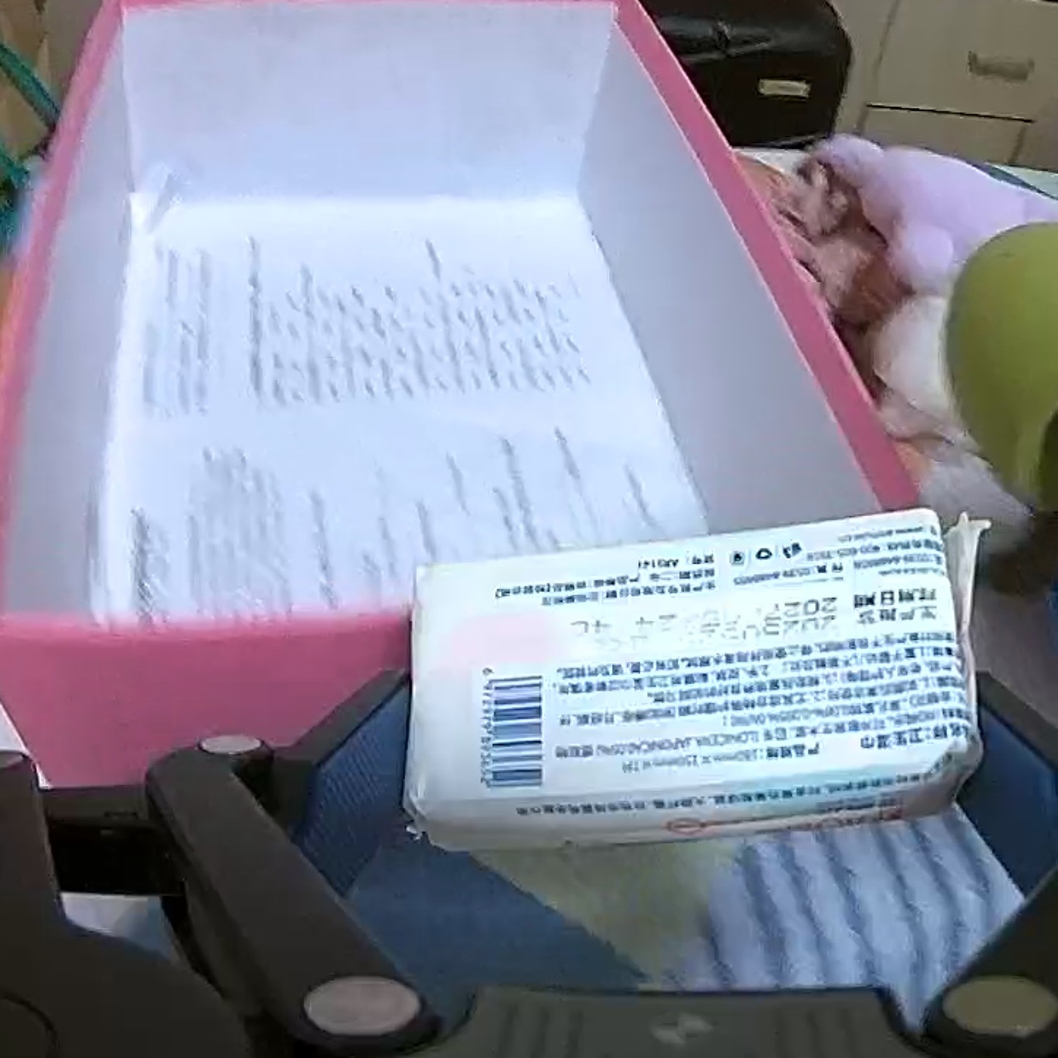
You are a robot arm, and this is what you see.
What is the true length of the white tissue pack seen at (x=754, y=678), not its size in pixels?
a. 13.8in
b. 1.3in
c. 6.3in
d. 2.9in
d
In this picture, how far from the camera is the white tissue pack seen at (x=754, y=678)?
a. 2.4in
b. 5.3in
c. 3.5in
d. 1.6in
b
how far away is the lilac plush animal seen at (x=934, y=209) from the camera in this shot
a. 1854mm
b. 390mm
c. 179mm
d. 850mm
b
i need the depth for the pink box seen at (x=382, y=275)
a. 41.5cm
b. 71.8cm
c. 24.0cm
a
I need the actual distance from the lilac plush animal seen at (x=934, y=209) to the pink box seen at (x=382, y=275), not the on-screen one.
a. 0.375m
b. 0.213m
b
